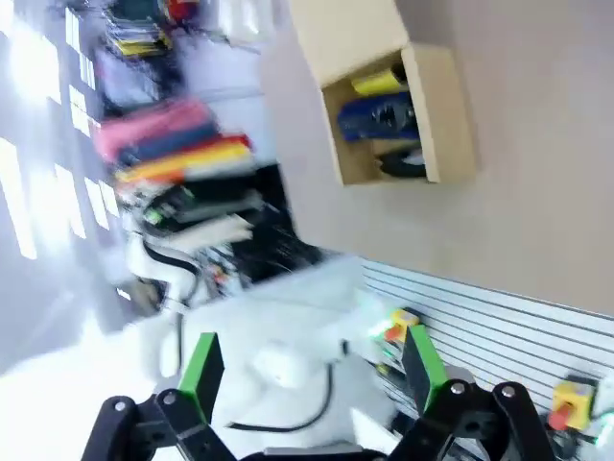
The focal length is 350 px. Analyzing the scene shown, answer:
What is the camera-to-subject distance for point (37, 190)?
2.979 meters

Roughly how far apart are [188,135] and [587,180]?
6.267 ft

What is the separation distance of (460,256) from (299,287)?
1.685 m

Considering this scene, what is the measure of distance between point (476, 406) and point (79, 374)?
2144 mm

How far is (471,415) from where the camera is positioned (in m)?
0.087

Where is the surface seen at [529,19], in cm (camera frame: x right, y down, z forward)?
(25.7, -25.5, 28.6)

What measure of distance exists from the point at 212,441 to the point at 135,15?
174.72 inches

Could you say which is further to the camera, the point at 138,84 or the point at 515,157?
the point at 138,84

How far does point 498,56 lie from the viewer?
1.139ft

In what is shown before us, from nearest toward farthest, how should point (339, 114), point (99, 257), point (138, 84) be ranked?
point (339, 114), point (99, 257), point (138, 84)

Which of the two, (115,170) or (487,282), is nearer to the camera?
(487,282)

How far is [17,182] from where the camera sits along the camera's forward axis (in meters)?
2.469

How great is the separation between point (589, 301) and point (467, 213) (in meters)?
0.225

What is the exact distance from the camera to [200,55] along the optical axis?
4.806 metres

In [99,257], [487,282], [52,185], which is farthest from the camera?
[99,257]

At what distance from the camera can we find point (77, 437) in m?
1.191

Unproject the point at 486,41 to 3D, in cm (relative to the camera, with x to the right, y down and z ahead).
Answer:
(22.9, -25.2, 35.2)

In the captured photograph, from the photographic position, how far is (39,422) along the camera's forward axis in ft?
3.821

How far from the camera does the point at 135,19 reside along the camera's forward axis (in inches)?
122.04

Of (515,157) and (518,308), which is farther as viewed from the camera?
(518,308)

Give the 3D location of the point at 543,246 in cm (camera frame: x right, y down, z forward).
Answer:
(30.4, 1.0, 37.6)

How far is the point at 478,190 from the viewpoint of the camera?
17.84 inches

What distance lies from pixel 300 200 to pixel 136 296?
592.8cm
